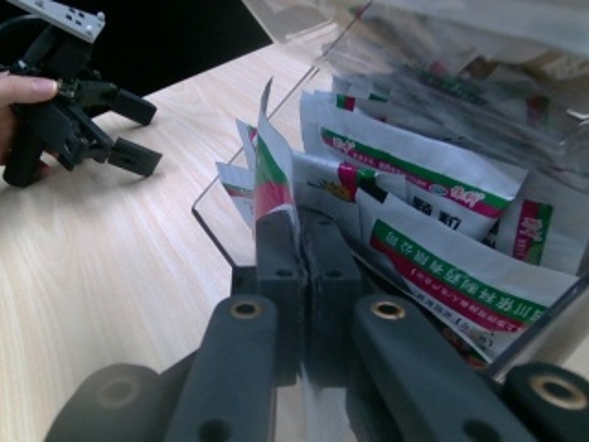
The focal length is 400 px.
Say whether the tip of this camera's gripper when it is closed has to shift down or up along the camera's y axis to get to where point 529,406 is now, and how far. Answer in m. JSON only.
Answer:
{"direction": "down", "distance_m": 0.017}

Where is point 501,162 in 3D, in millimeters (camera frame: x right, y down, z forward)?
(50, -14, 101)

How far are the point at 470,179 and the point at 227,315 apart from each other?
0.239 feet

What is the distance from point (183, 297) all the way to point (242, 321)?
18.6 centimetres

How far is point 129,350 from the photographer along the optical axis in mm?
216

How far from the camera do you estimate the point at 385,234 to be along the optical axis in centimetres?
12.4

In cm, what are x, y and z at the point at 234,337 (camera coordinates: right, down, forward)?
(-0.9, 1.8, 6.2)

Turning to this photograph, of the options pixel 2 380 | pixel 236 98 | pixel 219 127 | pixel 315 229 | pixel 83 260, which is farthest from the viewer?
pixel 236 98

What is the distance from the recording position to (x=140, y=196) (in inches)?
12.58

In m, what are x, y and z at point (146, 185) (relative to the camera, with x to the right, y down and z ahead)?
(-0.126, -0.030, 0.330)

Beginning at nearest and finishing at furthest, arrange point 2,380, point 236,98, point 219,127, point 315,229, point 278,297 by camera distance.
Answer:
1. point 278,297
2. point 315,229
3. point 2,380
4. point 219,127
5. point 236,98

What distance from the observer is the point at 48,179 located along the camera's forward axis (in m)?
0.357

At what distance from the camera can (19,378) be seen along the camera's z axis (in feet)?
0.690

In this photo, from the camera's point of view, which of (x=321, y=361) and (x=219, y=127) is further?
(x=219, y=127)

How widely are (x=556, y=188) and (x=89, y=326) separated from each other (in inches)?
9.36

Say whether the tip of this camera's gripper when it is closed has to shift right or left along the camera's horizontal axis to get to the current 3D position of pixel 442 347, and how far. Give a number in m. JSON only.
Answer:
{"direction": "right", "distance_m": 0.024}

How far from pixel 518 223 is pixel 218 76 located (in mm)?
419

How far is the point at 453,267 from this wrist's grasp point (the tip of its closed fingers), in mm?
45

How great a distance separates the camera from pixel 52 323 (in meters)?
0.236

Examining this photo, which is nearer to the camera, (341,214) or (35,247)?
(341,214)

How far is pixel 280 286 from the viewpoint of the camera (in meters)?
0.079

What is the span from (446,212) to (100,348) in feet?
0.653

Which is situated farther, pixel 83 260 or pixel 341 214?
pixel 83 260

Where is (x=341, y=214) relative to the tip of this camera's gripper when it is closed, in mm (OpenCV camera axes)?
(16, -8, 10)

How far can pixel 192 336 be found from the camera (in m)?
0.219

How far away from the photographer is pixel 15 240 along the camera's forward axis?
299 millimetres

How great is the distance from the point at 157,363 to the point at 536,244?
182 millimetres
